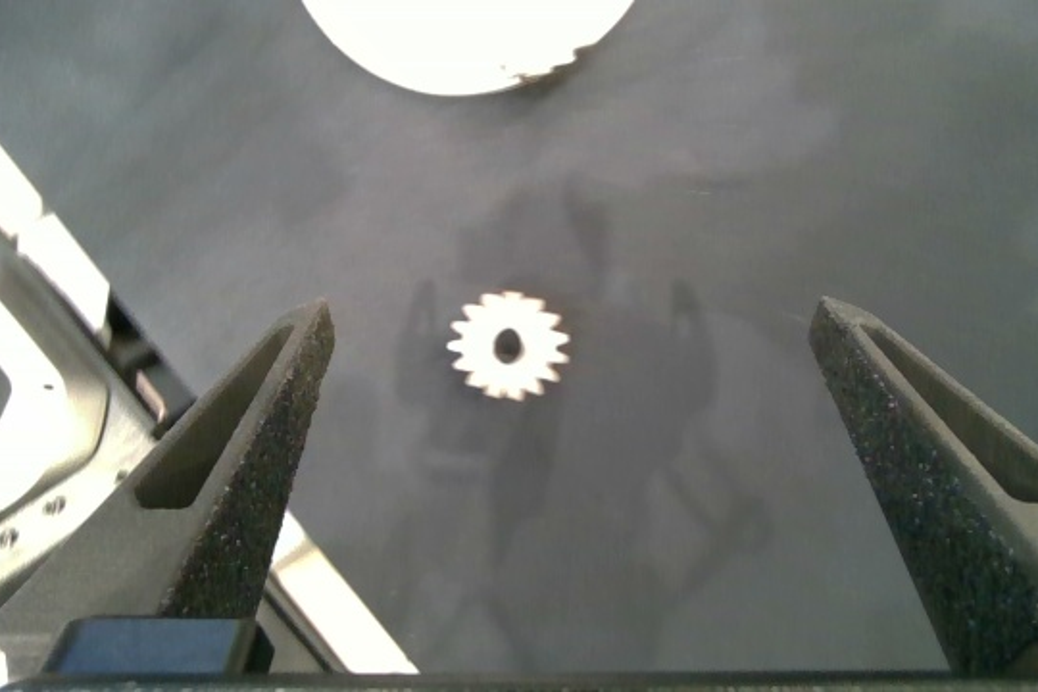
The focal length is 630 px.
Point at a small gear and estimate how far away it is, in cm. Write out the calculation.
Pixel: (508, 343)
Edge pixels: (448, 346), (558, 346)
Apparent size = 558 - 448 = 110 px
True size ≈ 4.2 cm
Depth = focal length * true size / apparent size = 630 * 4.2 / 110 = 24.1 cm
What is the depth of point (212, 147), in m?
0.257
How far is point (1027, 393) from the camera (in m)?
0.250
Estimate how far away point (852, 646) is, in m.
0.278
